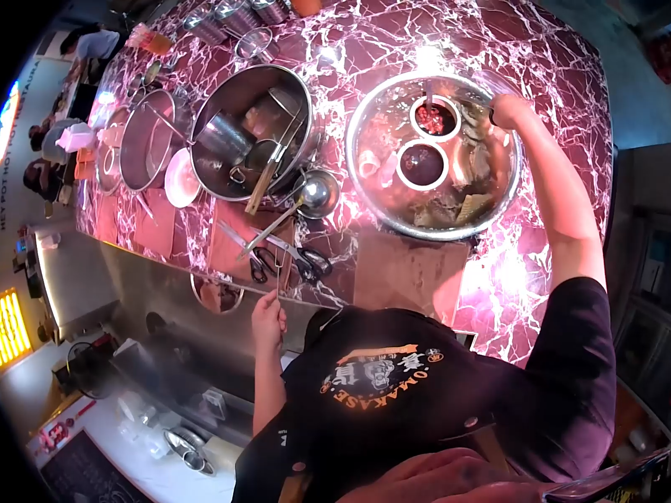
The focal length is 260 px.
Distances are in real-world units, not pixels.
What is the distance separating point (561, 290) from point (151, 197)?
112.2 cm

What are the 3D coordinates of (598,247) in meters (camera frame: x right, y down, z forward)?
(0.348, -0.008, 0.208)

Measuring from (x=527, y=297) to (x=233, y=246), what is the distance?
841 mm

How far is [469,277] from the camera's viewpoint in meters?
0.58

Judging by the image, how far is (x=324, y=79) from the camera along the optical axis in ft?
1.89

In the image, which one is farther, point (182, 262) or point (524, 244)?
point (182, 262)

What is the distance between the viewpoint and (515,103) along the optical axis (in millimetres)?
312

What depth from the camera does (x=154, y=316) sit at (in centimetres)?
178.7

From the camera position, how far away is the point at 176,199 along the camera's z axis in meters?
0.68

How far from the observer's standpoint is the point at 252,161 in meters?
0.69

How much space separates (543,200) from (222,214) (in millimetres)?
759

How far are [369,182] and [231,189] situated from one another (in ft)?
1.27

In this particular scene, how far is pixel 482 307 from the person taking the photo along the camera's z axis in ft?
1.91

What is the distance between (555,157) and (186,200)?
86.6 cm

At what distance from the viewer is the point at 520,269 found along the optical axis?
0.54 metres

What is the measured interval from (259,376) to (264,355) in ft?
0.15

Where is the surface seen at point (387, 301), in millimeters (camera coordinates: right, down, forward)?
(130, 126, 630)

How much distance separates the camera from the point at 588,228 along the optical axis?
22.1 cm

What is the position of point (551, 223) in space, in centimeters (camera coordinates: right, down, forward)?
(30.9, -4.4, 27.4)
